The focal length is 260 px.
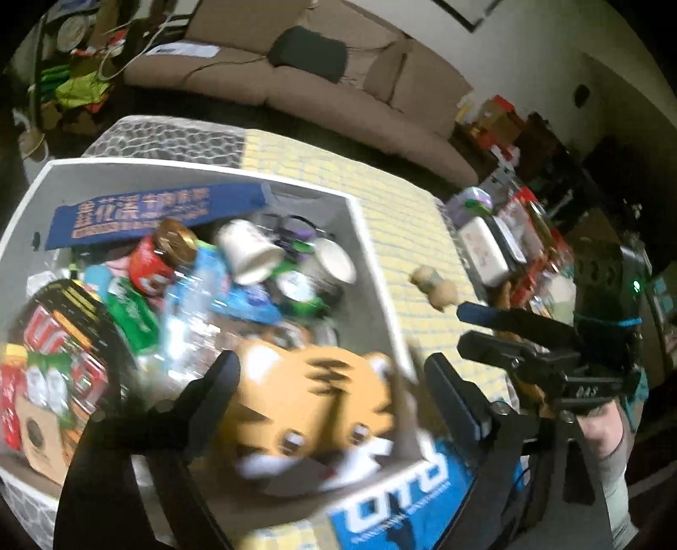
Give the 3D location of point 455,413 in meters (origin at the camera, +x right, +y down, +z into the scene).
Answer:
(0.046, 0.050, 0.081)

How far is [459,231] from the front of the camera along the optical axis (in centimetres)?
67.3

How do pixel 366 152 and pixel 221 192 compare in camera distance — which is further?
pixel 366 152

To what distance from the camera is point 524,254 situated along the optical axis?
0.547 m

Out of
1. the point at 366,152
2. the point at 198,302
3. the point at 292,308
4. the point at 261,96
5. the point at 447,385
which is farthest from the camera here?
the point at 366,152

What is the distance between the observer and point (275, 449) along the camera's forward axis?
0.136 m

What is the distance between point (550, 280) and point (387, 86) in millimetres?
1385

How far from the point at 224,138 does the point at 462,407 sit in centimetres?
54.6

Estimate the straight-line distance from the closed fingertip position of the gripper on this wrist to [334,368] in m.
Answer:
0.061

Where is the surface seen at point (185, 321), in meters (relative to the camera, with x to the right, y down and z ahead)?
(-0.114, 0.032, 0.176)

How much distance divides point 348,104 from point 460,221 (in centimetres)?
71.9

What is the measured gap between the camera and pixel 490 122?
155.9cm

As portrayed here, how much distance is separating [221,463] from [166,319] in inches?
4.42

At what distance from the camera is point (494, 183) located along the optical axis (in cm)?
177.3

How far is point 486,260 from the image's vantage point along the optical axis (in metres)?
0.563

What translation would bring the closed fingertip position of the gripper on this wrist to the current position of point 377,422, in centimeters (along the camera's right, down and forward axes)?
(3.6, 8.3, 6.1)

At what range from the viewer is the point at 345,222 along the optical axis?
1.023ft

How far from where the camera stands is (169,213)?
0.209 metres

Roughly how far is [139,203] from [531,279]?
74.0cm

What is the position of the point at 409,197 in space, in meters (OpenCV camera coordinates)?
(0.196, -0.215, 0.631)

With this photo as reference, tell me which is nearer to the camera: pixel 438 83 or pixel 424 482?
pixel 424 482

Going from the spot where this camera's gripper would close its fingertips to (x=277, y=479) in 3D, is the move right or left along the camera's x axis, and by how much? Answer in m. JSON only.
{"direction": "left", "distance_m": 0.036}

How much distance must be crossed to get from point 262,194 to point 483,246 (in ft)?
1.815

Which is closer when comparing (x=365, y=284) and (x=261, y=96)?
(x=365, y=284)

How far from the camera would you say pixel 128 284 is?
19.1 centimetres

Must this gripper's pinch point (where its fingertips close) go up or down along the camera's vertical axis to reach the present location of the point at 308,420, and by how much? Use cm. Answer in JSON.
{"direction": "down", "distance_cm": 6.0}

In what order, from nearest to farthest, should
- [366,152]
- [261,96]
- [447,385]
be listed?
[447,385], [261,96], [366,152]
